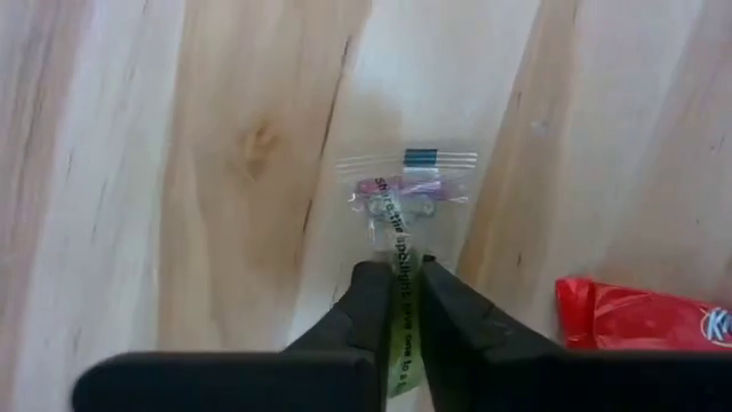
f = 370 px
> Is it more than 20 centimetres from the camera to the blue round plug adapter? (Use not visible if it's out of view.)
not visible
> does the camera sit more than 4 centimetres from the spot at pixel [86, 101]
yes
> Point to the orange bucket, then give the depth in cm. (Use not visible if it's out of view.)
not visible
